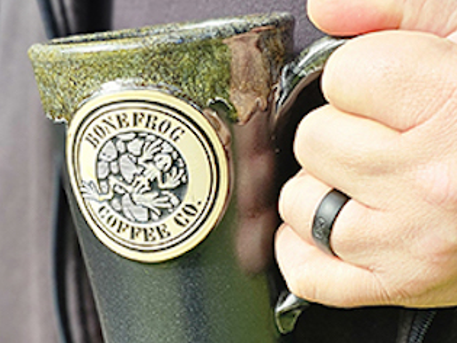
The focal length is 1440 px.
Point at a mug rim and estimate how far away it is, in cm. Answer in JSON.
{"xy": [174, 32], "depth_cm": 49.1}
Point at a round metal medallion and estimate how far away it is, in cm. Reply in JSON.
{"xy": [147, 173], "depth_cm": 50.2}
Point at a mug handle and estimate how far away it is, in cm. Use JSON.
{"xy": [283, 105], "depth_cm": 51.1}
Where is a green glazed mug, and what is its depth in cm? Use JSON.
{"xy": [180, 196], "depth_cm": 50.6}
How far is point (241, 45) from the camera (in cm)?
49.4
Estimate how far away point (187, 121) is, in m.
0.496
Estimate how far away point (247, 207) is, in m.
0.515
